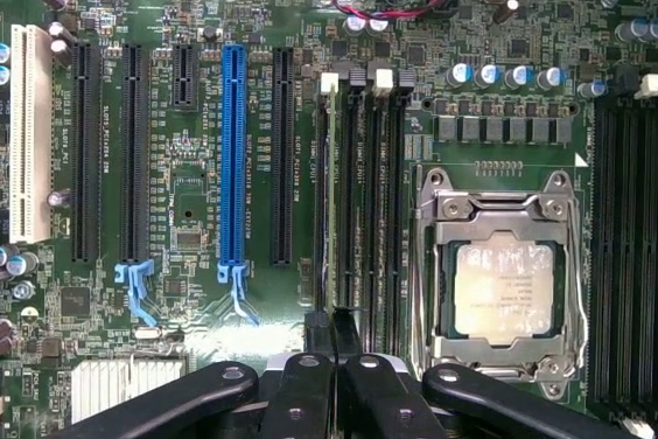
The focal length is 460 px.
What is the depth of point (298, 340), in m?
0.200
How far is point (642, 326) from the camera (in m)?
0.204
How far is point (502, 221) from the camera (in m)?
0.198
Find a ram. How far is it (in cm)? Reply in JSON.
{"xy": [333, 221], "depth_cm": 19.3}
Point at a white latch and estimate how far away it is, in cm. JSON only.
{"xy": [330, 79], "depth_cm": 18.0}
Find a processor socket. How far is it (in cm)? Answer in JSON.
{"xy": [503, 286], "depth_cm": 19.7}
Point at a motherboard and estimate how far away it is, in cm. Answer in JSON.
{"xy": [189, 209], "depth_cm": 19.6}
